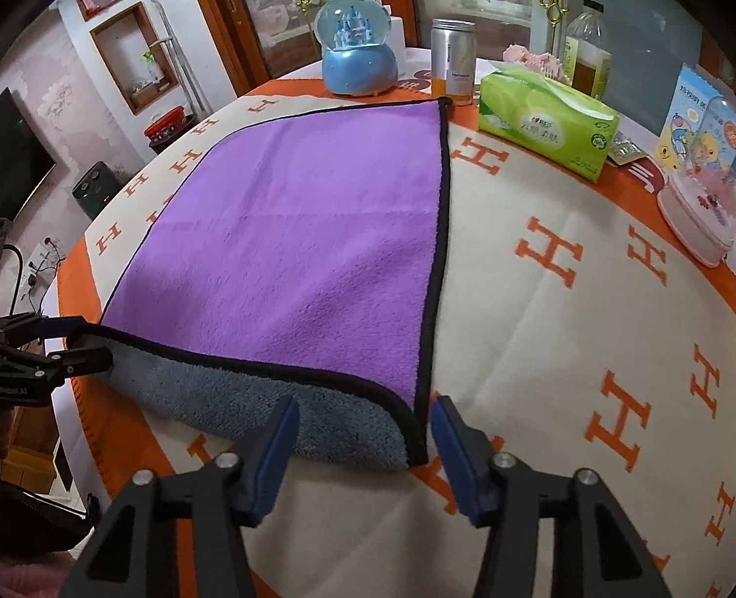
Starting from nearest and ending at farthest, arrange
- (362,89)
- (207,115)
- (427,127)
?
1. (427,127)
2. (362,89)
3. (207,115)

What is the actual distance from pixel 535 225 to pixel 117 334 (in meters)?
0.318

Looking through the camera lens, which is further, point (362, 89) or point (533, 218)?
point (362, 89)

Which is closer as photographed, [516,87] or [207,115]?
[516,87]

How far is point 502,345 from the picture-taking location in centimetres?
15.1

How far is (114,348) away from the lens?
160 millimetres

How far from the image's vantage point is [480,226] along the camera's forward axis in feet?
0.637

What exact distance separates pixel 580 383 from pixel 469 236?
0.384 feet

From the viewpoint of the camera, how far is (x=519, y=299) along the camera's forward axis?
6.41 inches

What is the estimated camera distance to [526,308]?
160 millimetres

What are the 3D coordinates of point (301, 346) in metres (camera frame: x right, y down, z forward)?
(-0.037, 0.026, 0.161)

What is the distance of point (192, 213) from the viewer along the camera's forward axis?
0.806 feet

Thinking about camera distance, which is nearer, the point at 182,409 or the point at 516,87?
the point at 182,409

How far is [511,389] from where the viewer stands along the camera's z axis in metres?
0.138

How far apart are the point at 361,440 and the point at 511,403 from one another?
0.258ft

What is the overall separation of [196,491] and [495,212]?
0.751 feet

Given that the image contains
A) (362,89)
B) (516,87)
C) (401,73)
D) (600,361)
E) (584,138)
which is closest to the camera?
(600,361)

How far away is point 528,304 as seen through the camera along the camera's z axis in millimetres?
160

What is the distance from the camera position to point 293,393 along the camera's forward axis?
5.35 inches

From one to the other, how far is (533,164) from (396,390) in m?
0.236

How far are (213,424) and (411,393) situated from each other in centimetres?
10.9

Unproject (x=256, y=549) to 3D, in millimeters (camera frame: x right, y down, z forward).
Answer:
(-59, 131, 109)

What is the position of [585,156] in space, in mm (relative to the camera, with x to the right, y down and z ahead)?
(192, -131, 192)
